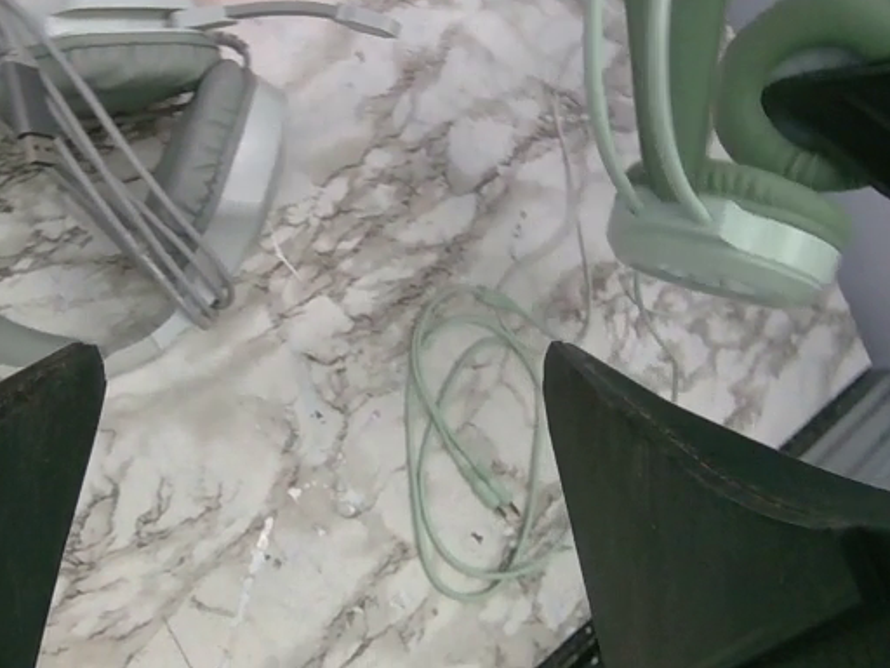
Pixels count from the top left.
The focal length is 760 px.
From the lens, the mint-green headset located at (732, 228) is about 29.7 cm away.
Compared with the fingertips, the grey headset located at (61, 54) sits off to the side by 12.1 cm to the left.
For the fingers to line up with the mint-green headset located at (732, 228), the hand should shift 15.7 cm to the right.
